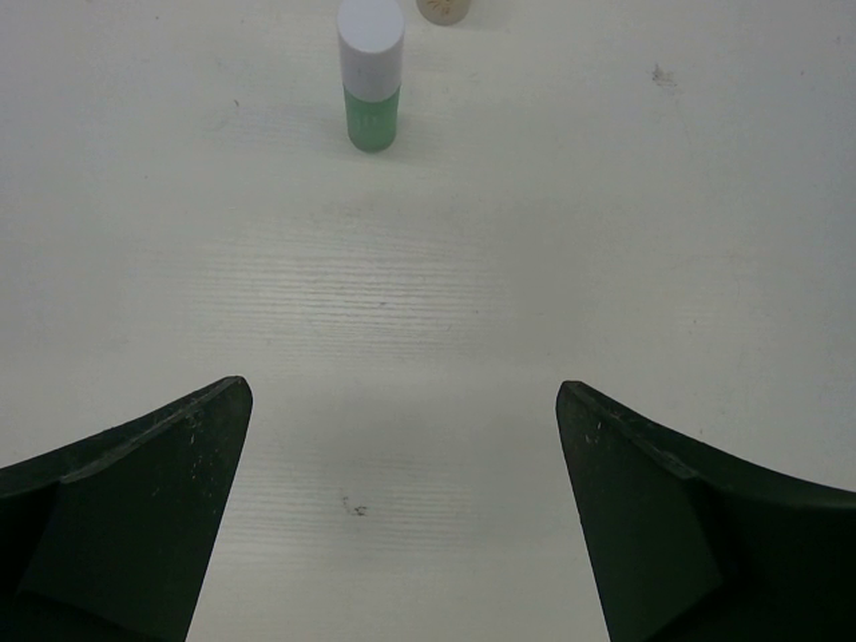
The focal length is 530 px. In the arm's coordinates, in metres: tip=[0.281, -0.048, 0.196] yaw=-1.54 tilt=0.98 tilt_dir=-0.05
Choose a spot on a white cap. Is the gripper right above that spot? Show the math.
White cap: at (369, 23)
Where the gripper would land: (378, 382)
Gap right in the image: about -0.010 m
Gap up in the image: about 0.155 m
Image right, in the arm's axes = (cos(yaw), sin(yaw)) = (cos(-1.54), sin(-1.54)) = (0.031, -1.000)
Image up, in the arm's axes = (-sin(yaw), cos(yaw)) = (1.000, 0.031)
Move = gap right * image right + gap up * image up = -0.010 * (0.031, -1.000) + 0.155 * (1.000, 0.031) = (0.155, 0.015) m
Goal = tip + move = (0.281, -0.048) + (0.155, 0.015) = (0.436, -0.033) m
Distance to move = sqrt(0.155^2 + 0.015^2) = 0.156 m
Lined up (within 0.02 m)? 0.156 >= 0.02, so no
